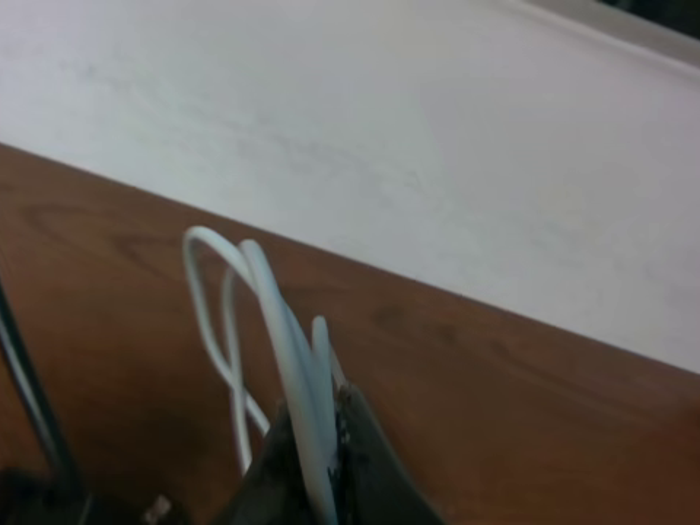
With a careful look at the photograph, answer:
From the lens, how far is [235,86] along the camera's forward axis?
0.519m

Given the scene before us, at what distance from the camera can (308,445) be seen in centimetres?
6.9

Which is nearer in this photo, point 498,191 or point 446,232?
point 498,191

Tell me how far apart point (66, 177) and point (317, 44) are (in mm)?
379

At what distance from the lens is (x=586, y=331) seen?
28.16 inches

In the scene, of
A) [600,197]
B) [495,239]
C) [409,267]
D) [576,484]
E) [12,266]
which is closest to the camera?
[12,266]

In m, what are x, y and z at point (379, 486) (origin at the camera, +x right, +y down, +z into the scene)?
(0.004, 0.028, 0.060)

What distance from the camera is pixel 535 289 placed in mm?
672

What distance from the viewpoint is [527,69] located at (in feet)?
1.582

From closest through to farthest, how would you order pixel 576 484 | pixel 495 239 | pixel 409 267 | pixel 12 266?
1. pixel 12 266
2. pixel 576 484
3. pixel 495 239
4. pixel 409 267

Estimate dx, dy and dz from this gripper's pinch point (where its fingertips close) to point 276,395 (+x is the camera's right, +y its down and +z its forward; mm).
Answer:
(-70, 103, 389)

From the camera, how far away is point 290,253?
25.09 inches

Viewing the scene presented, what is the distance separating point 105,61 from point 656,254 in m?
0.700

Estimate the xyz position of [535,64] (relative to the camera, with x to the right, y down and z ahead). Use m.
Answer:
(0.183, -0.196, 0.478)

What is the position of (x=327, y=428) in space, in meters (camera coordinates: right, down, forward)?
(-0.004, 0.026, 0.075)

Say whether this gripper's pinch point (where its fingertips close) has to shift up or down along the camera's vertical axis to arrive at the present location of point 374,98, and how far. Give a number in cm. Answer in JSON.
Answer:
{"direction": "up", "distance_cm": 21.2}

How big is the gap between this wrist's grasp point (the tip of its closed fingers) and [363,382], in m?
0.447

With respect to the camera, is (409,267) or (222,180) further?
(409,267)

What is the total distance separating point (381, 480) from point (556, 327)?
0.714 metres

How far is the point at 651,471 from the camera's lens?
1.889 ft

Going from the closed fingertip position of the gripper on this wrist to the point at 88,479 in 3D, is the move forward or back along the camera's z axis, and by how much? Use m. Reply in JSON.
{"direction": "forward", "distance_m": 0.279}

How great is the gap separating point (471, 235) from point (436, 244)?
0.150 ft

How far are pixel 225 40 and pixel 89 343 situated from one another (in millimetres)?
342

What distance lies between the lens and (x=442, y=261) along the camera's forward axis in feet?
2.148

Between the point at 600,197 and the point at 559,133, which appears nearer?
the point at 559,133

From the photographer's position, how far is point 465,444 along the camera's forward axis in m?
0.519

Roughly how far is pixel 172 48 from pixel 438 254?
0.409m
